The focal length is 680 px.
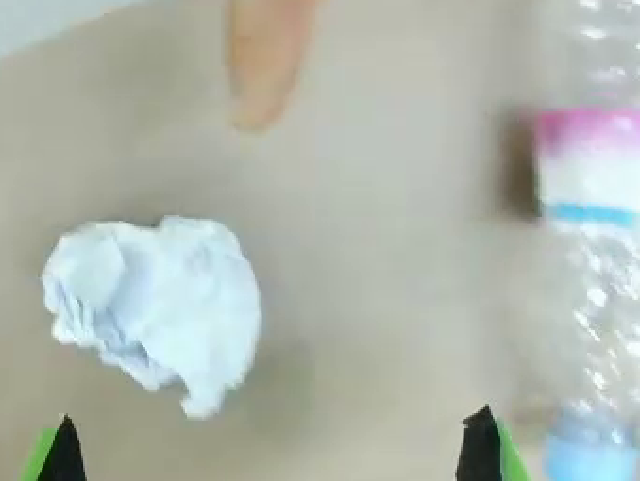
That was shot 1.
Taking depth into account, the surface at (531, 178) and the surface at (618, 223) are 4.6 cm apart.
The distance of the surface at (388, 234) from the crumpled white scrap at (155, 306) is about 7.8 cm.
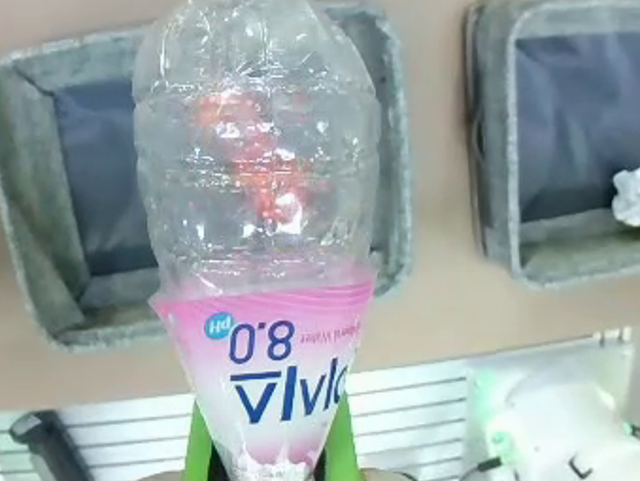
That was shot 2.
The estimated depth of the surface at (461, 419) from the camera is 83.0 cm.
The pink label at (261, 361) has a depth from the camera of 11.0 cm.
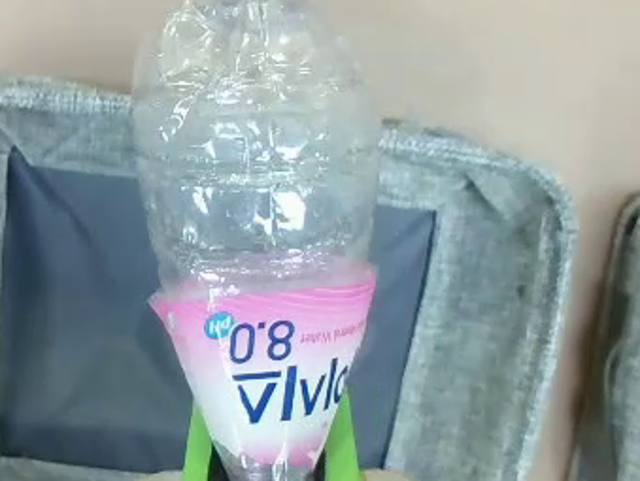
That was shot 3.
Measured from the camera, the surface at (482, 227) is 32.4 cm away.
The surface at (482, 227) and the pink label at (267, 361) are 22.9 cm apart.
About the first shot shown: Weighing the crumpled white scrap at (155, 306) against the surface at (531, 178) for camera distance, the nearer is the crumpled white scrap at (155, 306).
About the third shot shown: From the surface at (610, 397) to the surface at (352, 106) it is 26.6 cm.
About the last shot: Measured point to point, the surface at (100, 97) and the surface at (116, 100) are 0.6 cm apart.
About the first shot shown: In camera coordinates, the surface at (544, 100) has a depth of 21.8 cm.
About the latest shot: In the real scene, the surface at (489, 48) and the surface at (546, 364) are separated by 15.6 cm, point to point.
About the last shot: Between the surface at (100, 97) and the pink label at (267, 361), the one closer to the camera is the pink label at (267, 361).
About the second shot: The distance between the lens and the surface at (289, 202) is 11.3 cm.
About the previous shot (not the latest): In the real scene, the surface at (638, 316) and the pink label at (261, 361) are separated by 65.0 cm, point to point.
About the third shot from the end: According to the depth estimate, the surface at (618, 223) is 17.9 cm from the camera.
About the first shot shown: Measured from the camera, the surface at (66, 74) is 18.8 cm away.
